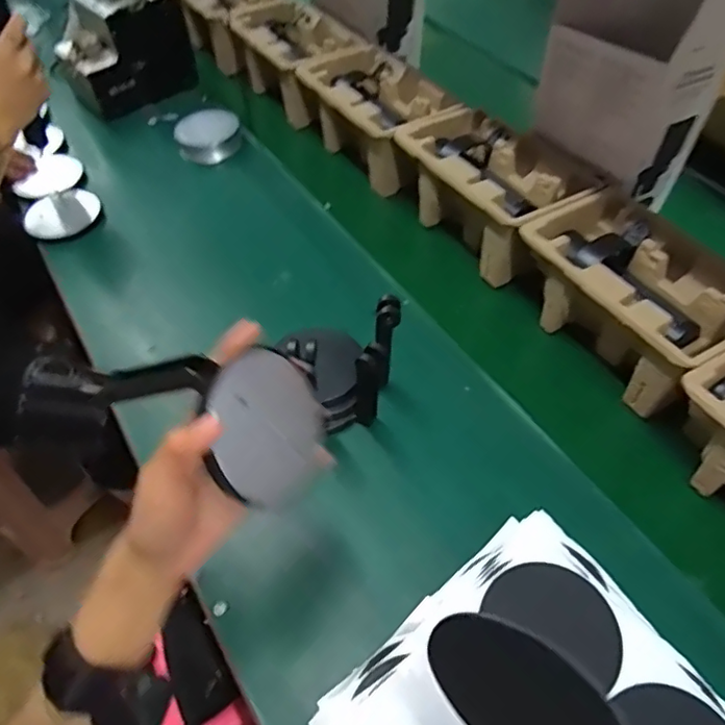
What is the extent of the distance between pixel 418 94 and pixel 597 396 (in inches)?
18.96

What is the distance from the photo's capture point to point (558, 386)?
714 mm

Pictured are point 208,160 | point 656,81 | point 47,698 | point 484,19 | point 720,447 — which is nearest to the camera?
point 47,698

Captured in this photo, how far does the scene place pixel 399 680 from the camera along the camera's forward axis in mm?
393

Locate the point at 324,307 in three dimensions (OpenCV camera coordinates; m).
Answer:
(-0.052, -0.075, 0.798)

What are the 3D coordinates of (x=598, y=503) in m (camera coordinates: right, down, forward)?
(0.215, 0.129, 0.533)

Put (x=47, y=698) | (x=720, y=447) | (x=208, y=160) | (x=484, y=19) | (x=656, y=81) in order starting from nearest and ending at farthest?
(x=47, y=698) < (x=720, y=447) < (x=656, y=81) < (x=208, y=160) < (x=484, y=19)

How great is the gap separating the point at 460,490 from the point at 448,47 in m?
1.63

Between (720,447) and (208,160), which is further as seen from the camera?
(208,160)

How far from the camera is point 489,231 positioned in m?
0.67

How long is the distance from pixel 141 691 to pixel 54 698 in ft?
0.21

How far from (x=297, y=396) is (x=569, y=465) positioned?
284 millimetres

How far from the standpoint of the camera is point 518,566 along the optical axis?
43.4 centimetres

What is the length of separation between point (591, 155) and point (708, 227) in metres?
0.50

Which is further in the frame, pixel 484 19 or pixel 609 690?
pixel 484 19

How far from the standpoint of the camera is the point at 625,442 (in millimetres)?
644

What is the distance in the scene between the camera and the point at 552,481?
0.55 metres

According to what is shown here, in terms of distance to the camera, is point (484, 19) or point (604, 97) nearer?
point (604, 97)

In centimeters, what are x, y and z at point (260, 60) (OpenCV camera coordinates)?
(-16.5, -49.0, 94.9)

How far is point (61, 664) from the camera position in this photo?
0.35m

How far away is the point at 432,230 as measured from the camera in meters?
0.79

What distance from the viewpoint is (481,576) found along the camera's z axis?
0.43 m

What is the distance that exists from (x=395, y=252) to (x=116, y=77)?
51.3 centimetres
